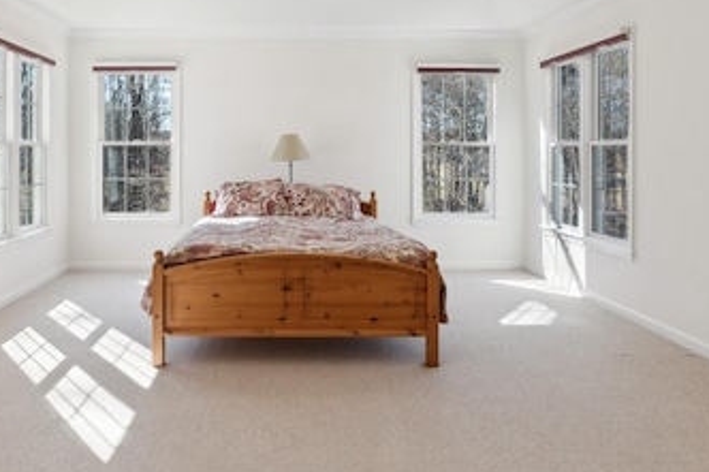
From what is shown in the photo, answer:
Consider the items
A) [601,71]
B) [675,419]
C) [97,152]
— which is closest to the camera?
[675,419]

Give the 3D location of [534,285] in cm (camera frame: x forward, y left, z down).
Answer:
(617, -157, 40)

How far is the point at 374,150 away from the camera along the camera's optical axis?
6609 mm

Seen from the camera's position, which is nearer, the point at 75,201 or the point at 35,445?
the point at 35,445

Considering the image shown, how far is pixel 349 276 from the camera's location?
3897 mm

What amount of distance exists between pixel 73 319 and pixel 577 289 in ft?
12.9

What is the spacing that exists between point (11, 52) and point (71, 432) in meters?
3.27

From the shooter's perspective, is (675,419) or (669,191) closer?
(675,419)

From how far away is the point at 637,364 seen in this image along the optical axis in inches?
158

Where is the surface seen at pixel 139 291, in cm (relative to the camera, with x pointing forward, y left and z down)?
(552, 180, 45)

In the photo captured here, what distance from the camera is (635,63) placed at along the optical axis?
4672 millimetres

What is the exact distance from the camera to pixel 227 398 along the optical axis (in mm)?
3333

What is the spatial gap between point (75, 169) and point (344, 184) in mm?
2663

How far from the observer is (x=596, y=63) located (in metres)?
5.35

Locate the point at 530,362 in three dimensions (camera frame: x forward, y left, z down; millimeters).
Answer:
(4022, -983, 693)

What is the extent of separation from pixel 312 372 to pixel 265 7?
11.6 feet

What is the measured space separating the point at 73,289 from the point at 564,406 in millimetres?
3995

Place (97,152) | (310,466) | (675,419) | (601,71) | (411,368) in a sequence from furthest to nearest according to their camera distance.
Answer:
(97,152) > (601,71) > (411,368) > (675,419) > (310,466)

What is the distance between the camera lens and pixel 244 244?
4.01 meters

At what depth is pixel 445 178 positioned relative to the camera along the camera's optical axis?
6830 mm

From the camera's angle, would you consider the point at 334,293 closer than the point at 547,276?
Yes

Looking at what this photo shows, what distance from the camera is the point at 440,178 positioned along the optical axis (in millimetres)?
6825

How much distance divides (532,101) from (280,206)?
267 cm
